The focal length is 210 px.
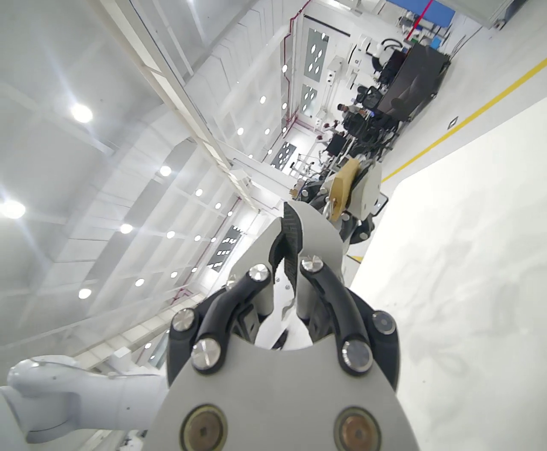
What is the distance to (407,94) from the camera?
127.39 inches

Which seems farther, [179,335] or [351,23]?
[351,23]

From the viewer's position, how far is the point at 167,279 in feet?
19.083

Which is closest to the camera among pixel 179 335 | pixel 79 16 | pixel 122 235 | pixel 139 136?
pixel 179 335

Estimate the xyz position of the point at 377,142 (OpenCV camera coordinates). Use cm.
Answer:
(216.3, -150.0, 425.5)

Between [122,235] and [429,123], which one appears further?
[122,235]

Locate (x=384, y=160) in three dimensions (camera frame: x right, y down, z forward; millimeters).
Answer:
(2225, -1084, 4106)

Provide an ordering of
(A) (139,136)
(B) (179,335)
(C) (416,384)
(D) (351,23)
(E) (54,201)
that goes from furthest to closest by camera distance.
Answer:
(D) (351,23) → (A) (139,136) → (E) (54,201) → (C) (416,384) → (B) (179,335)

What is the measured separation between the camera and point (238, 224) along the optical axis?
707.6 centimetres

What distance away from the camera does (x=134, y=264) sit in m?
4.391

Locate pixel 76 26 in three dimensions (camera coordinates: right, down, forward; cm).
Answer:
(-238.8, -224.3, 209.8)

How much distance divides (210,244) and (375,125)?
19.133 feet

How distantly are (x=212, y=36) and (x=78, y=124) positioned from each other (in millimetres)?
3059

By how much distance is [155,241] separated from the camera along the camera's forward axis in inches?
185.51

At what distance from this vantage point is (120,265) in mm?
4041

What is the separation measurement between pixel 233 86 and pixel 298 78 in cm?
349.0

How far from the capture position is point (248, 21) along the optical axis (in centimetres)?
417.2

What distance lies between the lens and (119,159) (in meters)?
3.152

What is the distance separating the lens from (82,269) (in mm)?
3280

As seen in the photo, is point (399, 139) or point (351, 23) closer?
point (399, 139)

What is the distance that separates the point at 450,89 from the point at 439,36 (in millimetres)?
3151

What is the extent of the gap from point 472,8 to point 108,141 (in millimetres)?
4932

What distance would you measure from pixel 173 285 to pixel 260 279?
721.3 centimetres
